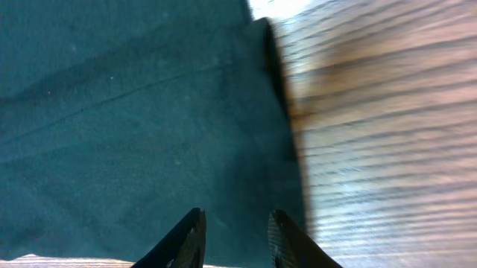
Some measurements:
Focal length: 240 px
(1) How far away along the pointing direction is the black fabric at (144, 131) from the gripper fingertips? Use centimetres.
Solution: 6.0
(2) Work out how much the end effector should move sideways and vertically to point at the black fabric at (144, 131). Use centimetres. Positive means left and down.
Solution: [+5.5, -1.2]
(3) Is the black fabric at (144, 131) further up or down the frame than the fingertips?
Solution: up
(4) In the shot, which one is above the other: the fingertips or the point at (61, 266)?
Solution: the fingertips
